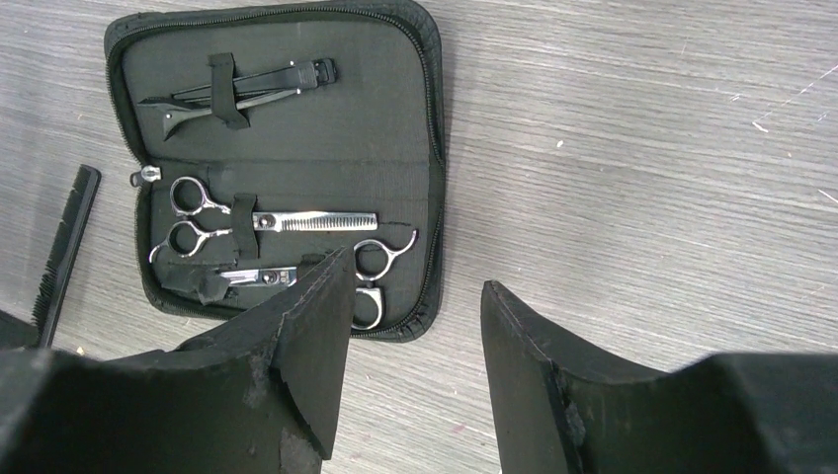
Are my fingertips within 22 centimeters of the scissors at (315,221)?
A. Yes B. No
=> A
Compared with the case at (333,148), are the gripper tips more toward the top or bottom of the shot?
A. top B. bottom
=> B
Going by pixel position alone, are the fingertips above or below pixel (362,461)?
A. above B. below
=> A
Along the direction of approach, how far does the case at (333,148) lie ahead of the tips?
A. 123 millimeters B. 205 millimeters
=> A
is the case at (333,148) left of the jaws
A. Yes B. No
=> A
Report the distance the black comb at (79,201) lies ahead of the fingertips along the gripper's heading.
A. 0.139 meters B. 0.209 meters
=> A
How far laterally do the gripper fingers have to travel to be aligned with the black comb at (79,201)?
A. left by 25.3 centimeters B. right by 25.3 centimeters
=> A
